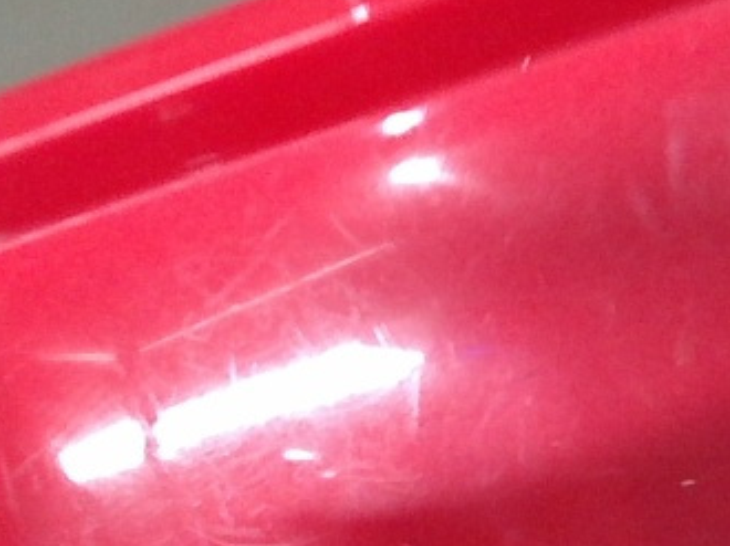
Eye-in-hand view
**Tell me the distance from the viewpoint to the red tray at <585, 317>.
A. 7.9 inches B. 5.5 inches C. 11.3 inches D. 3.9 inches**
A. 7.9 inches

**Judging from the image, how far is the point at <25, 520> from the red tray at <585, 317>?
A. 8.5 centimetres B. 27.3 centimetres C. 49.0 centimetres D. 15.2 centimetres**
D. 15.2 centimetres

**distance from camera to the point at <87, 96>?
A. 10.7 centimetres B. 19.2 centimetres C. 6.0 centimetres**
B. 19.2 centimetres

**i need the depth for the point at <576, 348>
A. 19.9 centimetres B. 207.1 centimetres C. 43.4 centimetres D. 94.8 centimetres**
A. 19.9 centimetres

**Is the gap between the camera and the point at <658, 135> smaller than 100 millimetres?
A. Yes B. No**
B. No

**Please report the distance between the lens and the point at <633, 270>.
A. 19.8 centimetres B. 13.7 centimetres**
A. 19.8 centimetres

